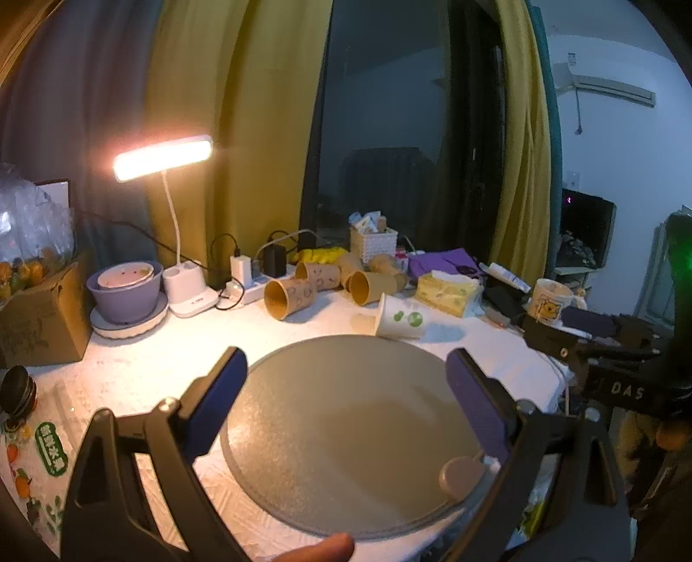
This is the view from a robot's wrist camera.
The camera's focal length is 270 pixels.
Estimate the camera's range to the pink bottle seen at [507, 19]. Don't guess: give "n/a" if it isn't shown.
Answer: n/a
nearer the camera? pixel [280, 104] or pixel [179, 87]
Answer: Pixel [179, 87], it seems.
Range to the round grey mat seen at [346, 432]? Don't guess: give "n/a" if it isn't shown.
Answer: 25.8 cm.
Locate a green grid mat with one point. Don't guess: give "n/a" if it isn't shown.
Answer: n/a
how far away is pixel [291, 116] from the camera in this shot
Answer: Close to 43.4 cm.
